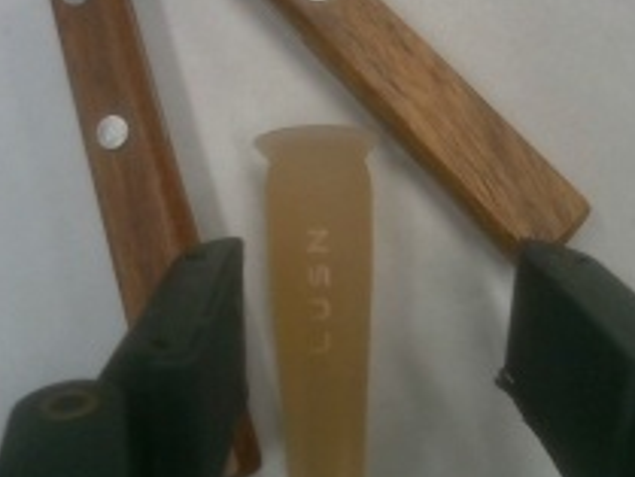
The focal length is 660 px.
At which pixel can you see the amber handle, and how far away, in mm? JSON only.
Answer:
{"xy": [323, 335], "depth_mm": 103}

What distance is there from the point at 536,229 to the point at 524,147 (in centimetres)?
1.4

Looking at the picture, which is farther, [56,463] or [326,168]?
[326,168]

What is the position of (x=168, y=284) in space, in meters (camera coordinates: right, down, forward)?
(-0.019, 0.006, 0.083)

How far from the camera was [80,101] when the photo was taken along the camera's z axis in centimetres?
11.5

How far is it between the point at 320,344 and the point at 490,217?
0.04m

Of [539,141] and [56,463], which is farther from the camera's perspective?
[539,141]

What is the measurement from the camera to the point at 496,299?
0.389 feet

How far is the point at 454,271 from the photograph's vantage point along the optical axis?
0.12 meters

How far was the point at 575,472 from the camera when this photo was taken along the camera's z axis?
0.256 feet

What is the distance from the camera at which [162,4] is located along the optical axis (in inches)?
5.00

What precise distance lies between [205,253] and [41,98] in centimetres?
5.0

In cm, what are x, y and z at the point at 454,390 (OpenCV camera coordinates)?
(2.4, 2.7, 11.7)

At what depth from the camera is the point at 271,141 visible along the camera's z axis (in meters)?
0.11

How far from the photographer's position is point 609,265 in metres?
0.12

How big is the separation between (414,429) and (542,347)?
3.9 cm

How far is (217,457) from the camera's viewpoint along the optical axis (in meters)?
0.08
